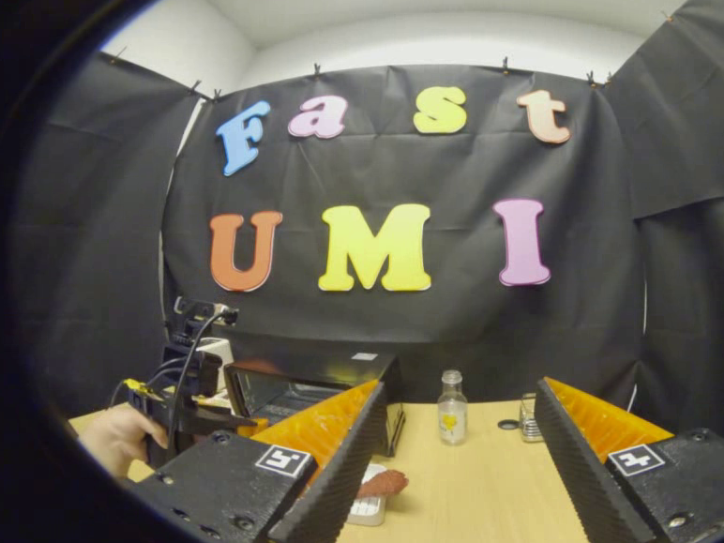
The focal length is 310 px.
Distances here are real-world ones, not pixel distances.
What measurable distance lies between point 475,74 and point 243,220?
1.101m

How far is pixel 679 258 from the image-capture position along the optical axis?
0.463 metres

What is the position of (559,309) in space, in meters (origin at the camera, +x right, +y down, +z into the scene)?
(0.579, 0.134, 0.752)

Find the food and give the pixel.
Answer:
(384, 485)

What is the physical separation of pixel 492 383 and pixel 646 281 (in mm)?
623

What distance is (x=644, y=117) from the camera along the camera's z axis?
1.730ft

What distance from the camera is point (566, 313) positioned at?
0.743 metres

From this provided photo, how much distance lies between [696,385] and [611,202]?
0.729 m

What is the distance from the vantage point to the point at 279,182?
1.016 meters

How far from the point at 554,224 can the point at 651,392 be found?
2.334ft

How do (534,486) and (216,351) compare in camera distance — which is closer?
(534,486)

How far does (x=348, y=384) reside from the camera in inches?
19.31

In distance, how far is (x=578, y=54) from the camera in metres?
1.079

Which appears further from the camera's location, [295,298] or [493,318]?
[295,298]

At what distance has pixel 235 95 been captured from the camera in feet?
3.548

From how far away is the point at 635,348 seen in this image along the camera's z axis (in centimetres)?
63.7

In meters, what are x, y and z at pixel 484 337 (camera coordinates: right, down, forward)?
(0.350, 0.224, 0.812)
